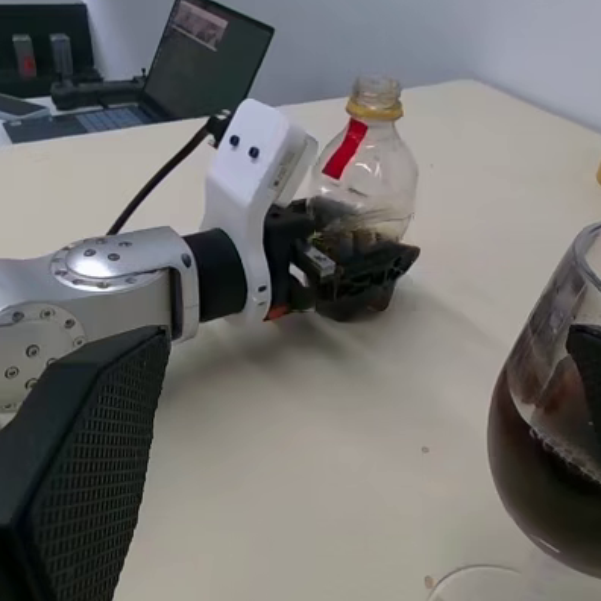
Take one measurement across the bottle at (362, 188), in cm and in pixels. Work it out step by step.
True span ≈ 10.7 cm
Edge pixels: (355, 256), (375, 78)
Apparent span = √((375 - 355)² + (256 - 78)²) = 179 px
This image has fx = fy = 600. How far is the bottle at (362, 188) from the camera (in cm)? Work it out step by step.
Depth = focal length · true span / apparent span = 600 · 10.7 / 179 = 35.9 cm
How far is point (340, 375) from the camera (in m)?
0.375
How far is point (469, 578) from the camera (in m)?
0.275
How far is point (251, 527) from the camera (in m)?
0.289
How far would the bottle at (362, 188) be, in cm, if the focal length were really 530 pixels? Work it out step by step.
Depth = focal length · true span / apparent span = 530 · 10.7 / 179 = 31.7 cm
